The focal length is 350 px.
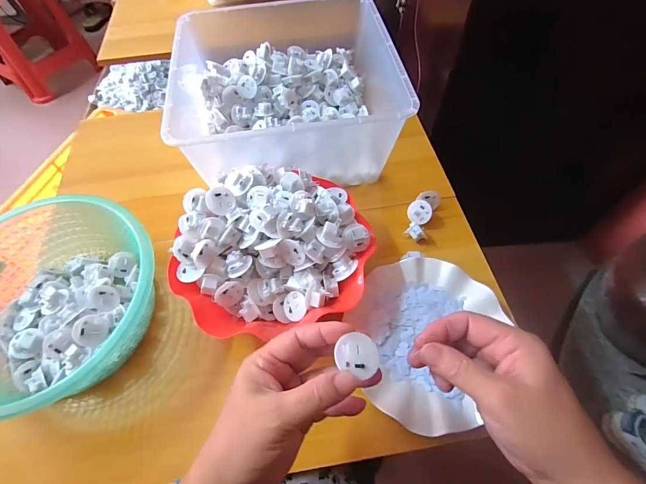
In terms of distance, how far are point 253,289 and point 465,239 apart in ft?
0.957

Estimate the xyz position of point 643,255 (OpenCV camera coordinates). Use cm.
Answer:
(61.1, 2.6, 69.4)

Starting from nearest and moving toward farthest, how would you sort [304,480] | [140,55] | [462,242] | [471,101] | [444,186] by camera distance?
[304,480] < [462,242] < [444,186] < [140,55] < [471,101]

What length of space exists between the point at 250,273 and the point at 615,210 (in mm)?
978

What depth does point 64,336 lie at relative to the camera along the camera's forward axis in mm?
369

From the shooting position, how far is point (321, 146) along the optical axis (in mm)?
537

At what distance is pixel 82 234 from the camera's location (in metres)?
0.478

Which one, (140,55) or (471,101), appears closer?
(140,55)

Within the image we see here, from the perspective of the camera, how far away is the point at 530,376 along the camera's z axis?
23.1cm

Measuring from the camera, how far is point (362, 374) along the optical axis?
247 mm

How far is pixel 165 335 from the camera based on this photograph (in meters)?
0.436

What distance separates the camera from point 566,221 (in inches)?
39.39

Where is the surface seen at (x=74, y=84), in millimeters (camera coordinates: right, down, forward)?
(-1148, -728, 1575)

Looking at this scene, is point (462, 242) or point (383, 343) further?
point (462, 242)

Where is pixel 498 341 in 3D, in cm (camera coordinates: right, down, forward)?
(12.4, 7.1, 25.4)

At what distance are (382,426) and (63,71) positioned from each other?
1.927m

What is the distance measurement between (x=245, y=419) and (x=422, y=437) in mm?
202

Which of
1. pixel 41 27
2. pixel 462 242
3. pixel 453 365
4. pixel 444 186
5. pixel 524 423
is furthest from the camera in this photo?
pixel 41 27

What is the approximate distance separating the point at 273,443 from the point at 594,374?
90.1cm

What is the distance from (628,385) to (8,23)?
8.293 feet

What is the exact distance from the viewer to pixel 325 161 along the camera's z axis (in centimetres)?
52.6

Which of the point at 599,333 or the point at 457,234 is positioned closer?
the point at 457,234

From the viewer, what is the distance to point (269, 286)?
401mm
